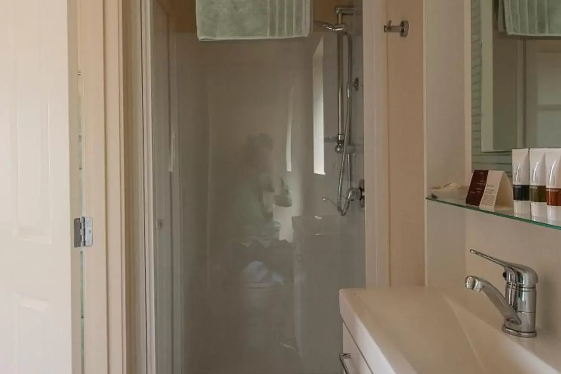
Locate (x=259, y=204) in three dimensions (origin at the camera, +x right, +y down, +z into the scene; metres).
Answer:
(-0.12, 0.09, 2.72)

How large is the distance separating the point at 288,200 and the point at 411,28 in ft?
4.35

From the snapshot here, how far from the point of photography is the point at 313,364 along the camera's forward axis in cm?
267

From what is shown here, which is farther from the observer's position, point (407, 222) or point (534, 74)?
point (407, 222)

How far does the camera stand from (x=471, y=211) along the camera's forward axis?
1346 millimetres

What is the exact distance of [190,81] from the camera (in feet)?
8.24

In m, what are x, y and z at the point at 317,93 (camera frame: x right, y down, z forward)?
(0.18, -0.48, 2.60)

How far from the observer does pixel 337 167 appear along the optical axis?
2535 millimetres

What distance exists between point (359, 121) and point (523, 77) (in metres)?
0.97

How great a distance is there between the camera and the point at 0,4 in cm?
167

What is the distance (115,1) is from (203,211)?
1.32 metres

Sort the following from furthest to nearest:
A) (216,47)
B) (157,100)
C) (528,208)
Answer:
1. (216,47)
2. (157,100)
3. (528,208)

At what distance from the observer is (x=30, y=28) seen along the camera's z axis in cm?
157

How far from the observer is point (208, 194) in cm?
267

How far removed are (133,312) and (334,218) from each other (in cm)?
118

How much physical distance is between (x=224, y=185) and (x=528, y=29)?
1805mm

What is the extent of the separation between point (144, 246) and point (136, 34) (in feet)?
2.47

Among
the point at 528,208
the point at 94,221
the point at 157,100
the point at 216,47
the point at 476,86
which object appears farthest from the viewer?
the point at 216,47

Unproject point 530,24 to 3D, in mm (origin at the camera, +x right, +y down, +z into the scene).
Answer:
(548, -361, 1139)

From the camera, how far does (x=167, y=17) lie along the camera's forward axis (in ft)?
6.90

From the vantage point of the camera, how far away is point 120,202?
1.61 meters

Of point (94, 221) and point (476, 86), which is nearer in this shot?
point (476, 86)

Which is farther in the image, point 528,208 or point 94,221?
point 94,221
